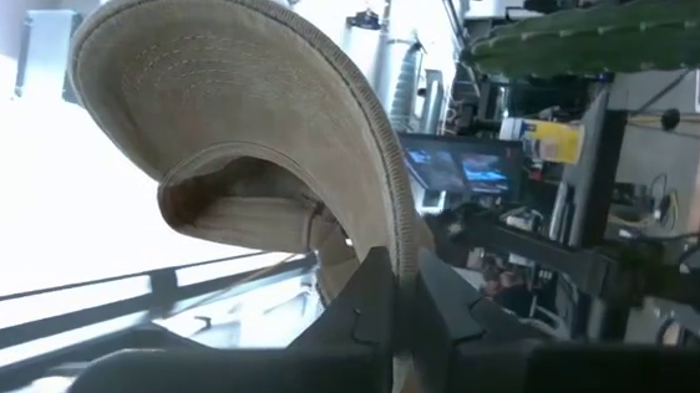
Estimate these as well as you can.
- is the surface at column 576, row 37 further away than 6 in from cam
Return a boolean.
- true
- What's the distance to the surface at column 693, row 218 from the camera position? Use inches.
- ~26.7 in
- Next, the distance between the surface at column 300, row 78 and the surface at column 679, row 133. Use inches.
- ~55.9 in
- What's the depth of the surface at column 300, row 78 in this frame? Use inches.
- ~4.8 in
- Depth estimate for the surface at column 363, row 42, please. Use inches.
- ~164.6 in
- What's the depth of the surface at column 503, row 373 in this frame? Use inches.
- ~1.9 in
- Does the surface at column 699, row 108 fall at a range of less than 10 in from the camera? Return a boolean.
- false
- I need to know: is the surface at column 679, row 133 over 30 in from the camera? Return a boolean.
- true
